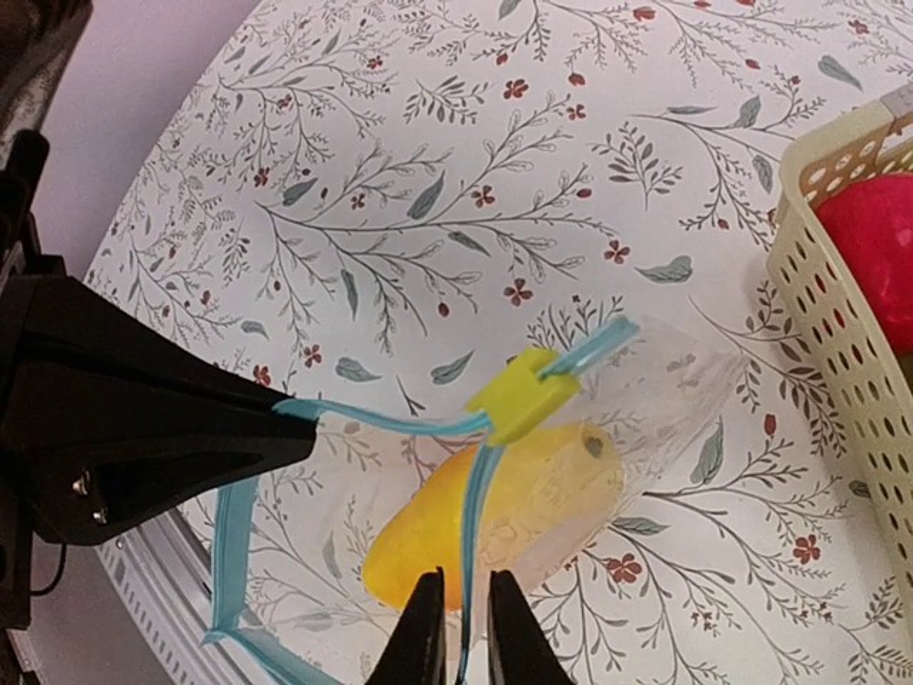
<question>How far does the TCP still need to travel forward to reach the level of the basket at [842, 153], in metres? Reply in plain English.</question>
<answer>The basket at [842, 153] lies ahead of the gripper tips, along the gripper axis, by 0.081 metres.</answer>
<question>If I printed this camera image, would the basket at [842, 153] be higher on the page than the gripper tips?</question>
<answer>Yes.</answer>
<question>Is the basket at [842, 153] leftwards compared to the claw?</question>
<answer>No.</answer>
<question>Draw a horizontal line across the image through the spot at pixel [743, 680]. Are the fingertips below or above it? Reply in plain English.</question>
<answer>The fingertips appear above the spot at pixel [743, 680] in the image.</answer>
